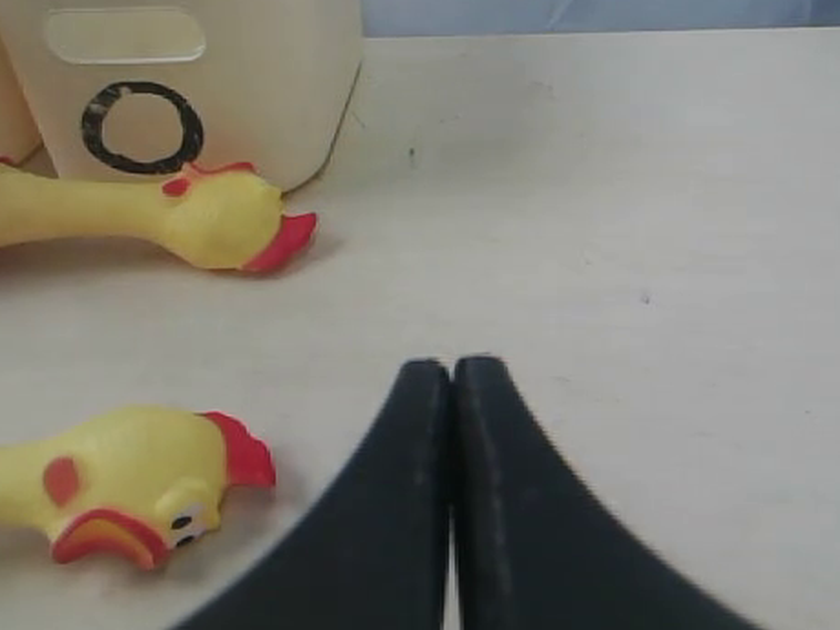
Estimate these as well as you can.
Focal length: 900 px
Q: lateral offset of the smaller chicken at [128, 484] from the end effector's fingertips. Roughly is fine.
11 centimeters to the left or so.
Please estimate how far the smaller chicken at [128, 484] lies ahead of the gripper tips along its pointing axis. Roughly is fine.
15 centimeters ahead.
